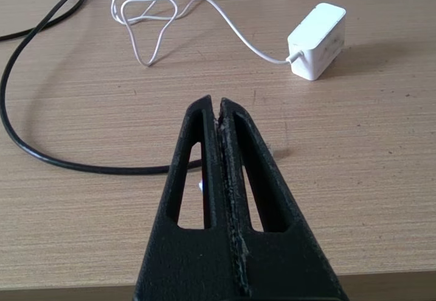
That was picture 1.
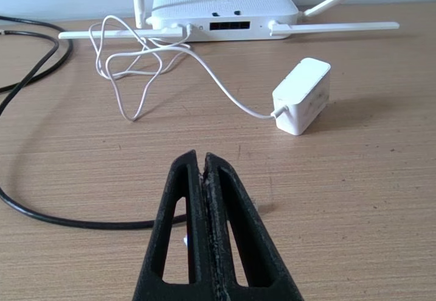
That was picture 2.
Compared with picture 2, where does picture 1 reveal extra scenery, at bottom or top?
bottom
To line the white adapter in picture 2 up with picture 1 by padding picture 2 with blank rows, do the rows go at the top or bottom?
bottom
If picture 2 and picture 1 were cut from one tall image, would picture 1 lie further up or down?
down
